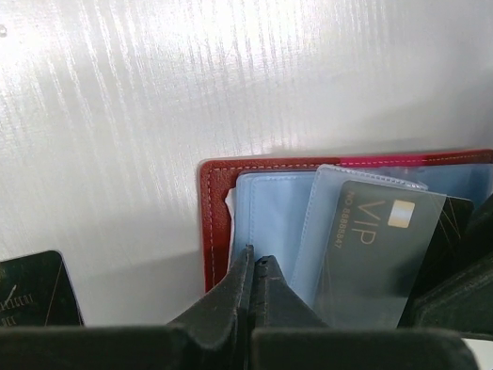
Input: If I want to set a napkin beside the black card at (22, 293) on the side away from the dark VIP card at (389, 246), which side of the black card at (22, 293) is that in the image, right or left?
Output: Left
Input: Listing them left to right as the camera sees them, which should I name first, the dark VIP card at (389, 246) or the black card at (22, 293)?
Output: The black card
